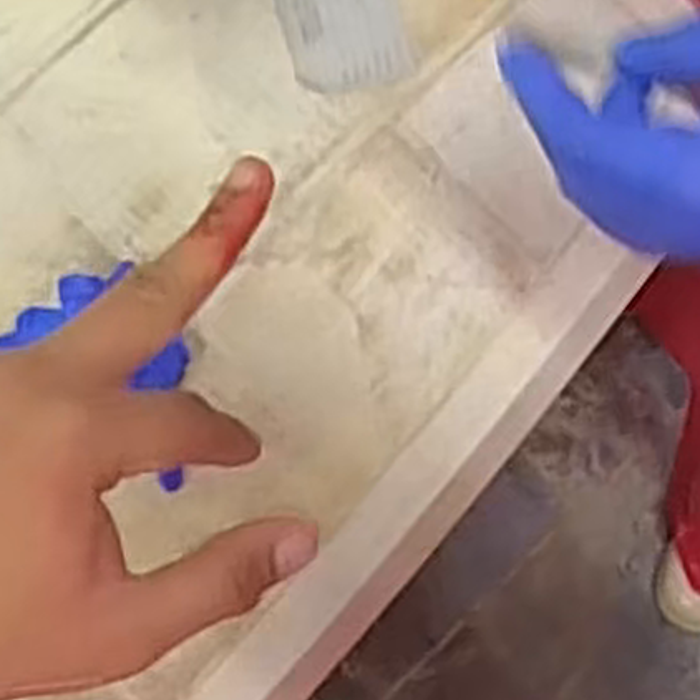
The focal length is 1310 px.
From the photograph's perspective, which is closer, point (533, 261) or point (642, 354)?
point (533, 261)

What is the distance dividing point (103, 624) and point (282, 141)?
48.5 cm

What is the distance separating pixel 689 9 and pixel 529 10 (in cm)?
9.5

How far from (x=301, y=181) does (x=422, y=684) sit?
76.6 centimetres

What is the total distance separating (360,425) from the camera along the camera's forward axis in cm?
74.7

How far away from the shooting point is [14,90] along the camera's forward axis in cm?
78.3

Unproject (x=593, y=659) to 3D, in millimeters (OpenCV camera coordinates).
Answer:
(254, 325, 1373)

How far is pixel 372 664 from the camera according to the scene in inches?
54.30

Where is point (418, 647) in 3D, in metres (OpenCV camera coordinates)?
(0.073, 0.317, 1.387)

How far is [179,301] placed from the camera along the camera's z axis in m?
0.365

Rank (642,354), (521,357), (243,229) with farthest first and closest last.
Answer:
(642,354), (521,357), (243,229)

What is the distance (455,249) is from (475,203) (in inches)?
1.22

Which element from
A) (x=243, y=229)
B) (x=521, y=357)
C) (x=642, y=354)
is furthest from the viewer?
(x=642, y=354)

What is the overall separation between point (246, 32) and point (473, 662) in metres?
0.812

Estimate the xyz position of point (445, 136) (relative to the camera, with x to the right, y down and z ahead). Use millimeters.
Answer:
(57, -127, 786)

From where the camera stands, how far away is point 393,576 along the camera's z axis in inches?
29.79

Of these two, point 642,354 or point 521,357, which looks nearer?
point 521,357

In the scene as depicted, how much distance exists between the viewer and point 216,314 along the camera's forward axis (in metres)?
0.752

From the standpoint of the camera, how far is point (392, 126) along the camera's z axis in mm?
790

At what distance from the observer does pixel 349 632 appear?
0.748 meters

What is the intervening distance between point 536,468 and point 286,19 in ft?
2.422

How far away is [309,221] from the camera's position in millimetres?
769
